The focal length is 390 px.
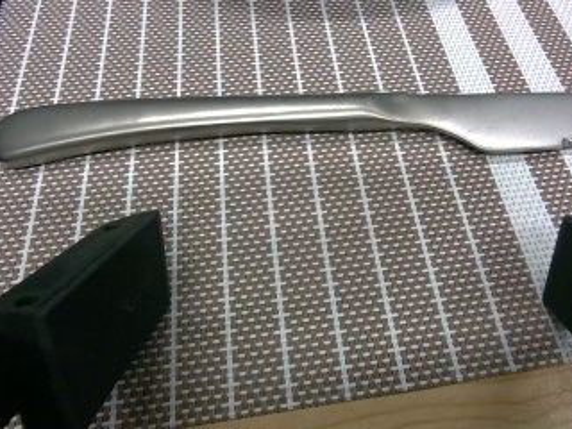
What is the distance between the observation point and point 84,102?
0.119m

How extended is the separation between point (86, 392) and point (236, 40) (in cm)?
11.3

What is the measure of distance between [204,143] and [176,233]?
0.094ft

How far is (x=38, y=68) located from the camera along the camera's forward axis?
0.438 ft

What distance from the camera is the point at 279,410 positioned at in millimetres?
85

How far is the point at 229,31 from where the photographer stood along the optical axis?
0.136 m

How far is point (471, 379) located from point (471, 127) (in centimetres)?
6.8

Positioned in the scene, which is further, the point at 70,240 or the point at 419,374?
the point at 70,240

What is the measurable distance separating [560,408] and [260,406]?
2.61 inches

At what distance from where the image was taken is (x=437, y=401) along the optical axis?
8.3cm

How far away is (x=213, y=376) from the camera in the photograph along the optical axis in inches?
3.51

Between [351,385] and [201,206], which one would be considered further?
[201,206]

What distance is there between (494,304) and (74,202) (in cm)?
11.3

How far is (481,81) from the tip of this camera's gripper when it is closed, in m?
0.067

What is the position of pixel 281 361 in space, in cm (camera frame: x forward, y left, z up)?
(8.9, 0.1, -3.4)

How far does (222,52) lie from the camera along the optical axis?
132 mm

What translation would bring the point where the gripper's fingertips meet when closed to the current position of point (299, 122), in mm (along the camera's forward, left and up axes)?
(1, 16, 34)

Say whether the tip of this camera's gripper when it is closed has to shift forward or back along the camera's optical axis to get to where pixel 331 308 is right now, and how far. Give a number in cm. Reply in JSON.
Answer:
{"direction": "back", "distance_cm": 1.9}

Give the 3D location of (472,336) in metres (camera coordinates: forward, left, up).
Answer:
(0.088, -0.044, -0.029)

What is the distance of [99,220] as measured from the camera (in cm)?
10.8

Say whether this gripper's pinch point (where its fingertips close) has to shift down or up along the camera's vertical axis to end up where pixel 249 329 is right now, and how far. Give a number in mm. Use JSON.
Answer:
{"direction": "down", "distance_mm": 20}

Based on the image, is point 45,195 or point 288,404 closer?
point 288,404

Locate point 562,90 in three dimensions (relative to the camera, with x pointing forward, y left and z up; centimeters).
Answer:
(11.7, -8.9, 4.0)

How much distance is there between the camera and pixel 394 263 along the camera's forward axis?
9.7 centimetres

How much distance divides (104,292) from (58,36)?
0.113 metres
